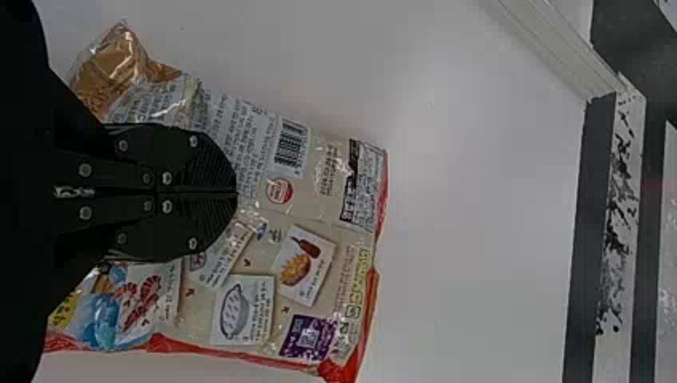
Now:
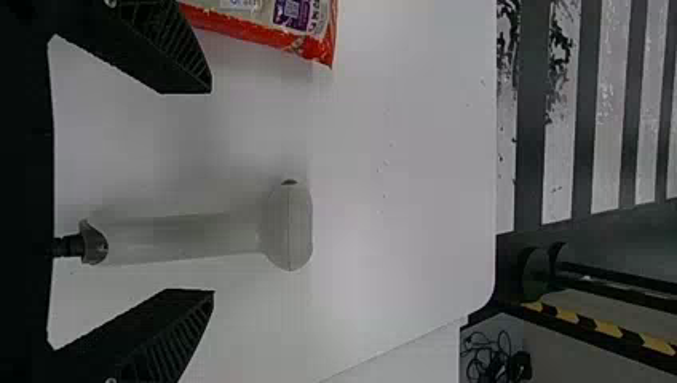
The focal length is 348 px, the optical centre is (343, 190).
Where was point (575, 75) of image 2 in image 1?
[631, 284]
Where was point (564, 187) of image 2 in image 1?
out of view
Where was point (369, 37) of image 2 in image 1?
out of view
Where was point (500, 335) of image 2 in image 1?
out of view
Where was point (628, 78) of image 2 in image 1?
out of view
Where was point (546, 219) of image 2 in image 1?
out of view
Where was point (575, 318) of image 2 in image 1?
out of view
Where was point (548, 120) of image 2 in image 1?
[599, 330]
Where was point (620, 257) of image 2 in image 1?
out of view
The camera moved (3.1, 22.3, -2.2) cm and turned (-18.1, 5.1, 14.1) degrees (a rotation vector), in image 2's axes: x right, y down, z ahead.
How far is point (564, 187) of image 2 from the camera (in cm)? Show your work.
Same point in image 1: out of view, so can't triangulate
Depth by eye: about 227.3 cm
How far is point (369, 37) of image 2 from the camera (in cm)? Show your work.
Same point in image 1: out of view, so can't triangulate
Depth by eye: about 35.7 cm
